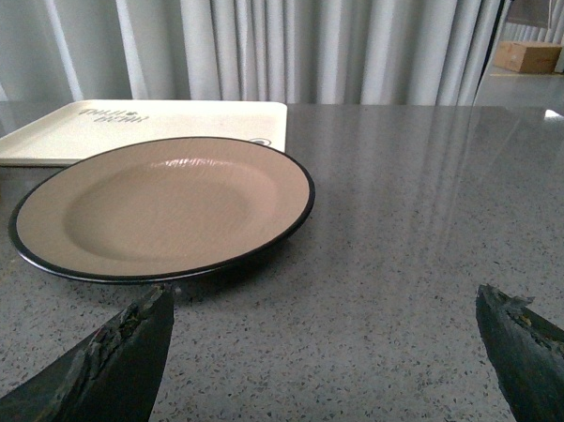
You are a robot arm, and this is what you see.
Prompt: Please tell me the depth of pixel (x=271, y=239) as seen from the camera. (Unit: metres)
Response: 0.239 m

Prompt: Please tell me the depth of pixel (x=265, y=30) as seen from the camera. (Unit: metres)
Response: 0.651 m

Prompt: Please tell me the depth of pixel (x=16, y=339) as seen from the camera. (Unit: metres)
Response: 0.230 m

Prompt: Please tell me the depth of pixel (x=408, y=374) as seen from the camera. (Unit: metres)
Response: 0.208 m

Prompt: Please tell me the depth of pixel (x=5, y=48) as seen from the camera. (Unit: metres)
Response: 0.701 m

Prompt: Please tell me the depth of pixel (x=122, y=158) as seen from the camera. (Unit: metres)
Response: 0.357 m

